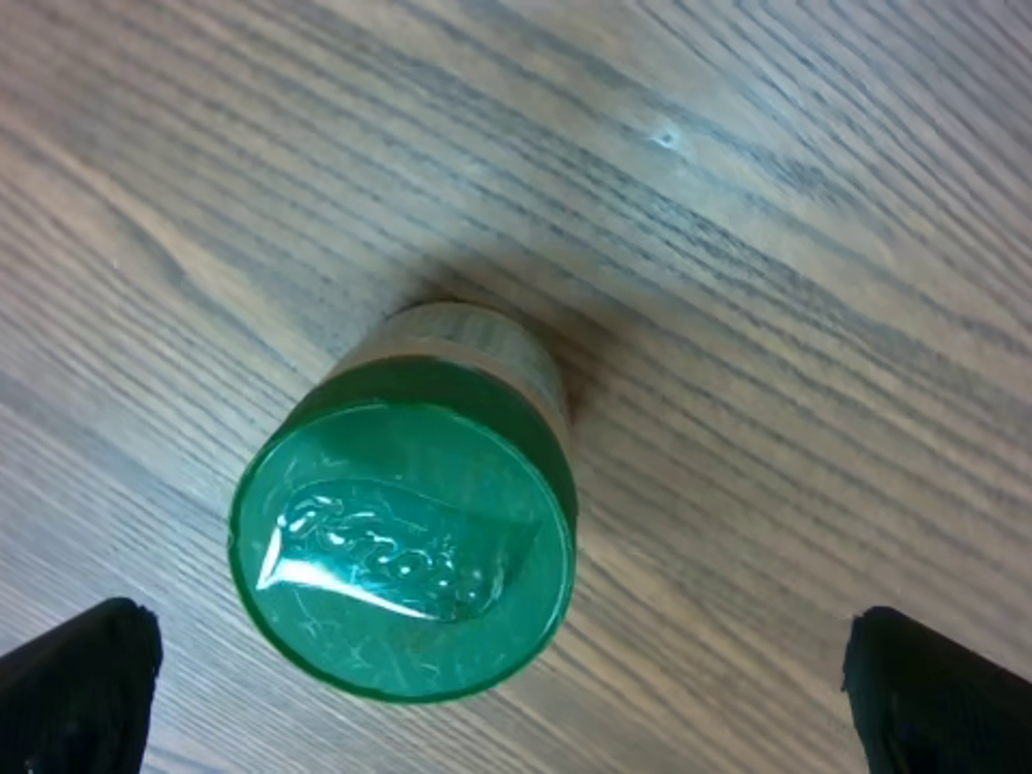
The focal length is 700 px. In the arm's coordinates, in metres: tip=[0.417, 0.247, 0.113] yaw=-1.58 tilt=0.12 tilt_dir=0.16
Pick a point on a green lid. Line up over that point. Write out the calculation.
Green lid: pixel (405, 504)
Spot straight below the gripper: (520, 532)
Error right in the image ≈ -0.020 m
Error up in the image ≈ 0.006 m
Image right, in the arm's axes = (cos(yaw), sin(yaw)) = (cos(-1.58), sin(-1.58)) = (-0.009, -1.000)
Image up, in the arm's axes = (-sin(yaw), cos(yaw)) = (1.000, -0.009)
Move = error right × image right + error up × image up = -0.020 × (-0.009, -1.000) + 0.006 × (1.000, -0.009) = (0.006, 0.020) m
Goal = tip + move = (0.417, 0.247) + (0.006, 0.020) = (0.423, 0.267) m
Distance to move = √(0.006² + 0.020²) = 0.021 m
Lined up already (within 0.02 m)? 0.021 ≥ 0.02, so no
